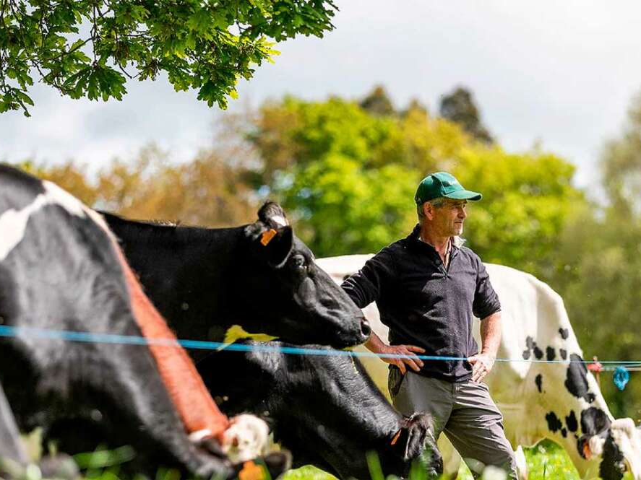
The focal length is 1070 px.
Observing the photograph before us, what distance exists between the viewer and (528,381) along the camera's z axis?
10.6m

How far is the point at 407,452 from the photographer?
687cm

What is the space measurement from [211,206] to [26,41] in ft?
109

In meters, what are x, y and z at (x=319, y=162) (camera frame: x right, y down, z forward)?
(-0.07, -3.68, 50.72)

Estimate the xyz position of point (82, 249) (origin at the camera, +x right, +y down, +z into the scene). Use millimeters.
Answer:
(-960, 38, 4349)

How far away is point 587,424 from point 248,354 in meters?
4.20

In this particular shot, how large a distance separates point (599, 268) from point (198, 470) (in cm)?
3116

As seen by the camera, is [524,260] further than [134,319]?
Yes

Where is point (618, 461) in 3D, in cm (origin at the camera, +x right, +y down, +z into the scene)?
(261, 194, 939)

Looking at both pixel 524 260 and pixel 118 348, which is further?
pixel 524 260

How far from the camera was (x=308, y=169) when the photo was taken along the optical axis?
49.5 m

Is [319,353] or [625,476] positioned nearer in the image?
[319,353]

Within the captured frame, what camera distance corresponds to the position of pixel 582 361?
34.7 ft

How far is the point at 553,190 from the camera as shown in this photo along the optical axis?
49.1 metres

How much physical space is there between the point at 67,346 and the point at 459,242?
382 cm

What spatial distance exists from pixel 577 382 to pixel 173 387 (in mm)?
7202

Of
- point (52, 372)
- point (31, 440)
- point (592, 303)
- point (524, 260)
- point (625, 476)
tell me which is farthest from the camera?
point (524, 260)

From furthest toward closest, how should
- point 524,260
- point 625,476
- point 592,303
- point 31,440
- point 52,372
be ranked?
point 524,260, point 592,303, point 625,476, point 52,372, point 31,440

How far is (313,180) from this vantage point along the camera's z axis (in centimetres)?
4897

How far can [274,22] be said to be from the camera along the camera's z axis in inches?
304

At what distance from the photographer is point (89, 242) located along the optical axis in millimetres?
4388

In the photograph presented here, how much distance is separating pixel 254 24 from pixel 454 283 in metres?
2.45

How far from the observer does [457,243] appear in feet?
24.0
